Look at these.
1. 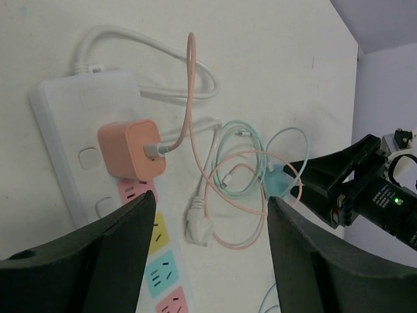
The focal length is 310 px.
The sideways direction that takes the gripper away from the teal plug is left.
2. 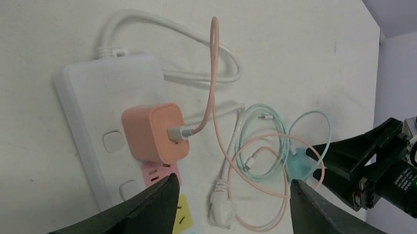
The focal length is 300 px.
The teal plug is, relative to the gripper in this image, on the right.
